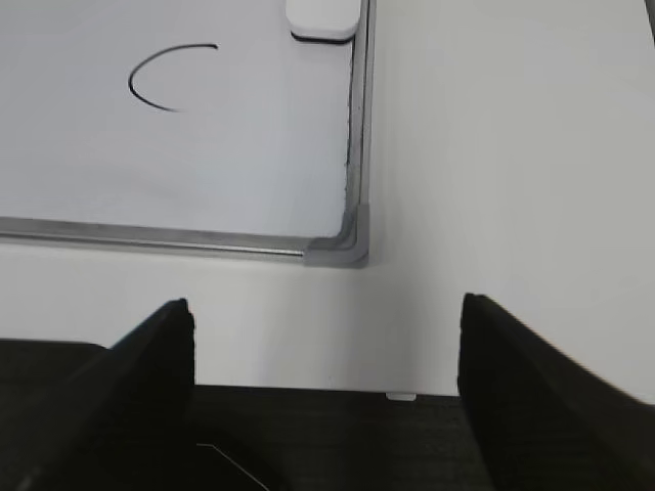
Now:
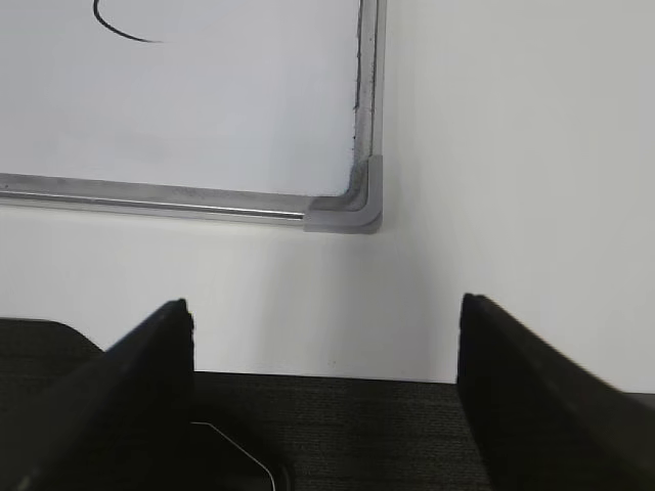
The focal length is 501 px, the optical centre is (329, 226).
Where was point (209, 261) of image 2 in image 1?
[224, 293]
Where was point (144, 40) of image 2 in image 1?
[168, 109]
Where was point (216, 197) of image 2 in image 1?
[230, 239]
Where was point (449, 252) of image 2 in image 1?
[425, 284]
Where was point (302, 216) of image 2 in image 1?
[302, 254]
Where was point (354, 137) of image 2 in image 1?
[345, 189]
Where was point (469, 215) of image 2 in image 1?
[441, 253]
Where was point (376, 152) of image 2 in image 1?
[363, 201]
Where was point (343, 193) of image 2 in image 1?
[336, 235]
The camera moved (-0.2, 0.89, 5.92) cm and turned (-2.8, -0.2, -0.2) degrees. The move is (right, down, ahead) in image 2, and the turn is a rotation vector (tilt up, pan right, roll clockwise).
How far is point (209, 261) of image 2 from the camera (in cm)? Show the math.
Match in image 1: (224, 293)
Lens distortion: small
Corrected for the turn = (224, 293) rotated by (2.8, 0.2, 0.2) degrees = (226, 268)
Disparity in x = 226 − 209 = 17 px
Pixels from centre = 226 − 329 = -103 px
Depth = (focal length × move right − pixels from centre × move ahead) / disparity = (501 × (-0.2) − (-103) × 5.92) / 17 = (-100.2 − (-609.76)) / 17 = 509.56 / 17 = 30.0 cm
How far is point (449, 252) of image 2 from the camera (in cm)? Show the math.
Match in image 1: (425, 284)
Lens distortion: small
Corrected for the turn = (425, 284) rotated by (2.8, 0.2, 0.2) degrees = (426, 260)
Disparity in x = 426 − 449 = -23 px
Pixels from centre = 426 − 329 = 97 px
Depth = (focal length × move right − pixels from centre × move ahead) / disparity = (501 × (-0.2) − 97 × 5.92) / (-23) = (-100.2 − 574.24) / (-23) = -674.44 / (-23) = 29.3 cm
